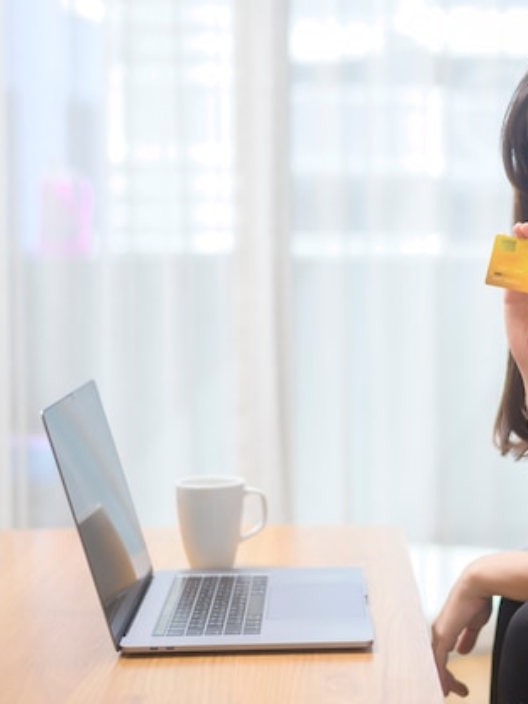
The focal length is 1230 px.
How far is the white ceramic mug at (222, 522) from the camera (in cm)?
148.1
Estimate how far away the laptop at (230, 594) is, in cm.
129.2
